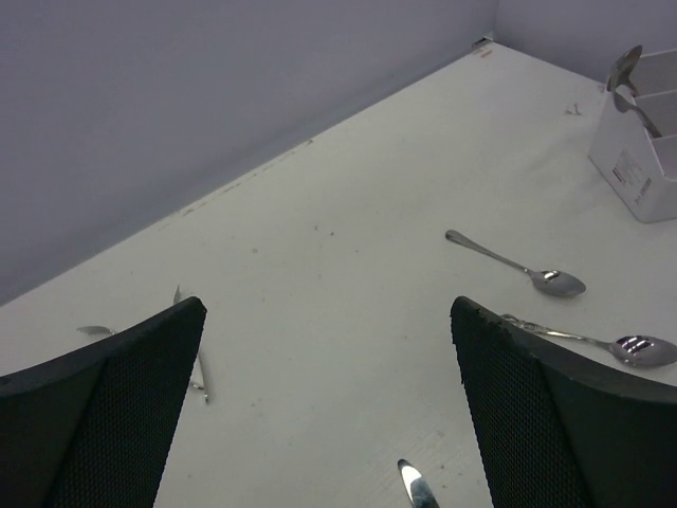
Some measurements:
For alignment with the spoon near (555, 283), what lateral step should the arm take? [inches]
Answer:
right: 9.5
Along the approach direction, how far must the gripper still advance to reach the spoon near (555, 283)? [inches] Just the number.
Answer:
7.8
